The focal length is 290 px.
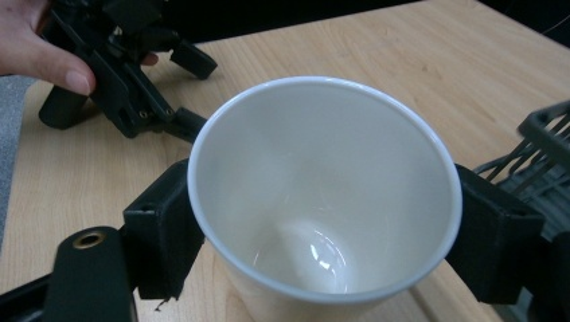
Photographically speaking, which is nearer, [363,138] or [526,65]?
[363,138]

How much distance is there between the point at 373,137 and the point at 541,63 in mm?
384

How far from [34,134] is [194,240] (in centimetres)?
26.0

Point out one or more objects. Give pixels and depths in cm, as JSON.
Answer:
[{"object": "white cup", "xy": [323, 201], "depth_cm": 13.7}]

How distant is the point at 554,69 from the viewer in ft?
1.11

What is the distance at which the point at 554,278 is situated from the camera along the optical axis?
0.06 m

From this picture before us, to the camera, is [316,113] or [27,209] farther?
[27,209]

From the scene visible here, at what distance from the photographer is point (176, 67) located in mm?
318

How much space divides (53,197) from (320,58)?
11.20 inches

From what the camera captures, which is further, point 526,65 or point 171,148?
point 526,65

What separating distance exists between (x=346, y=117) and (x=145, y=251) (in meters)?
0.07

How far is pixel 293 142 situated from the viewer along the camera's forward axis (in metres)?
0.11

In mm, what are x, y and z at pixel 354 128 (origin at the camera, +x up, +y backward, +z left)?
(11, -99, -24)

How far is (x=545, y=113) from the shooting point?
131 millimetres

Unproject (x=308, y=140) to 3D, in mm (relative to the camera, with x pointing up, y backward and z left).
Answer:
(8, -110, -9)

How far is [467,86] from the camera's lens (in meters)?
0.31

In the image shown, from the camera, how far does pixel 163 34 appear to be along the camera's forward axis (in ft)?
0.83

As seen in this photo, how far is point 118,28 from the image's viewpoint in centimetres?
19.7
